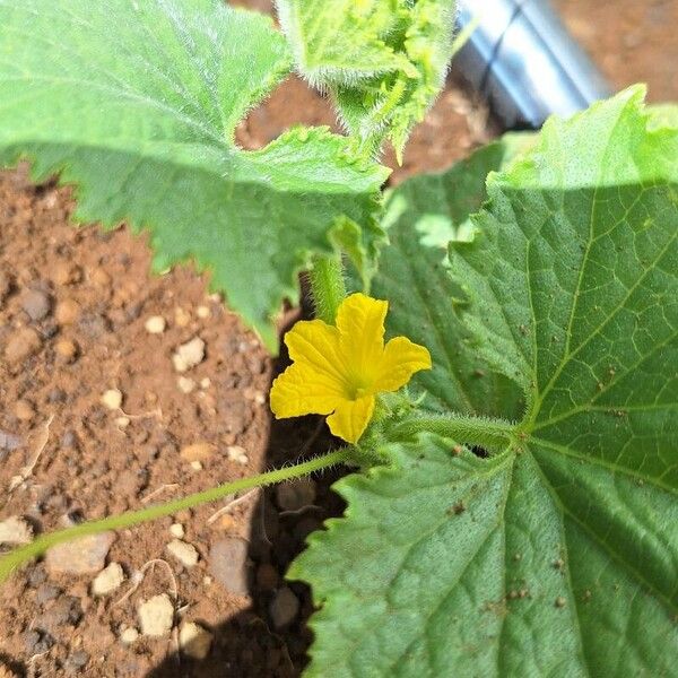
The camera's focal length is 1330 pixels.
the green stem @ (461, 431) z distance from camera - 33.7 centimetres
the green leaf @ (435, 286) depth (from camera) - 39.1 centimetres
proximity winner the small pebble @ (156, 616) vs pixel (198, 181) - Pixel (198, 181)
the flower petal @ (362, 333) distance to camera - 31.9 centimetres
